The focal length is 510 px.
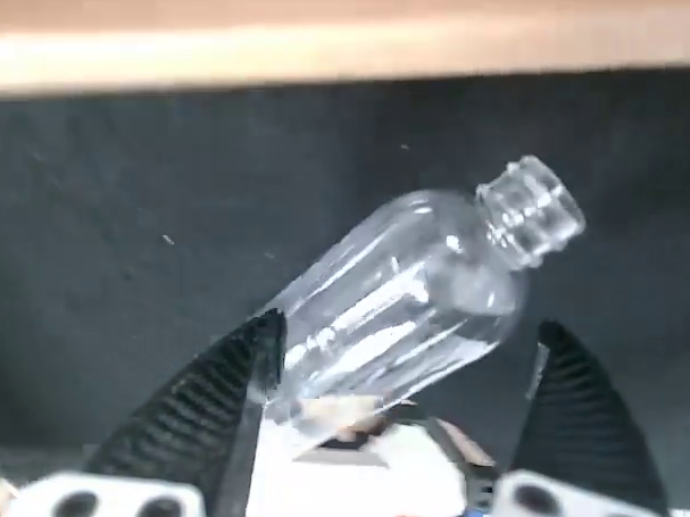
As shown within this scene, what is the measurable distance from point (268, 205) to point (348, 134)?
3.1cm

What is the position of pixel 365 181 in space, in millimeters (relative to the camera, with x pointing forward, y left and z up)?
(132, -5, 20)

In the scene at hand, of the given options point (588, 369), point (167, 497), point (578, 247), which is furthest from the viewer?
point (578, 247)

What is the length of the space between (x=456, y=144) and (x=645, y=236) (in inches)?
2.44

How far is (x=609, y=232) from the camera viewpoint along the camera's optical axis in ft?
0.47

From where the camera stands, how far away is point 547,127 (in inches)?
4.77

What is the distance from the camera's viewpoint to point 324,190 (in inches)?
5.29

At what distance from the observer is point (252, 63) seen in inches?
2.55

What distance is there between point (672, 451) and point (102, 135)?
246 mm

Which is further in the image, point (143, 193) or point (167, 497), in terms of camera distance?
point (143, 193)

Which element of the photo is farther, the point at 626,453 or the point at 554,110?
the point at 554,110

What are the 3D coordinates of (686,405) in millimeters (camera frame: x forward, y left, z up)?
(197, -127, -55)

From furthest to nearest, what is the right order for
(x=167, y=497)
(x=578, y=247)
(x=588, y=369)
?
1. (x=578, y=247)
2. (x=588, y=369)
3. (x=167, y=497)

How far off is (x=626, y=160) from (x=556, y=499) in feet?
0.28

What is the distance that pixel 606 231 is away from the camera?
142mm

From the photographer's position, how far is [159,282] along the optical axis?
164 mm

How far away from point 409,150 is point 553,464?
0.07 meters

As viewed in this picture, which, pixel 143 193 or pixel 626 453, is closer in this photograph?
pixel 626 453

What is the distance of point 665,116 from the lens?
4.66 inches

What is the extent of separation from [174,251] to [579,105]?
0.377 ft

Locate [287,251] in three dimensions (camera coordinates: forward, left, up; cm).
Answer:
(15.1, 1.7, 0.2)

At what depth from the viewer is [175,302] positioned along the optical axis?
0.17 meters

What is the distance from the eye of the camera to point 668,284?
0.16 metres
